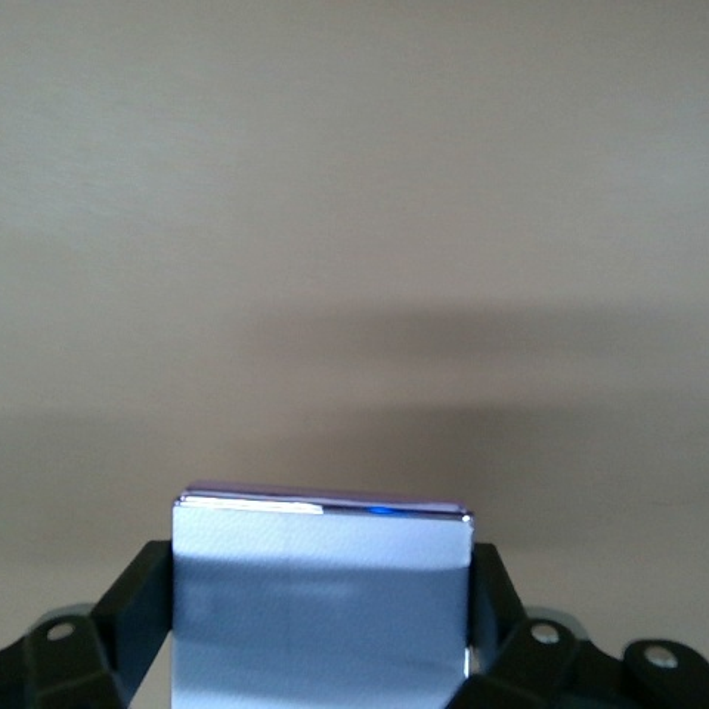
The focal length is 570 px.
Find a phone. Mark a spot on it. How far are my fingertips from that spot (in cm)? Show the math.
Where the fingertips would meet: pixel (326, 564), depth ≈ 16.4 cm
Phone: pixel (319, 598), depth ≈ 14.1 cm
Forward = object depth - fingertip depth = 14.1 - 16.4 = -2.3 cm
Right of the fingertips ≈ 0.0 cm
Down from the fingertips ≈ 0.0 cm
Total distance = √(forward² + right² + down²) = √((-2.3)² + 0.0² + 0.0²) = 2.3 cm
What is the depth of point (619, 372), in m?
0.347
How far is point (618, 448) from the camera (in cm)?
35.7
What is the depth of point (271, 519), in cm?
14.0
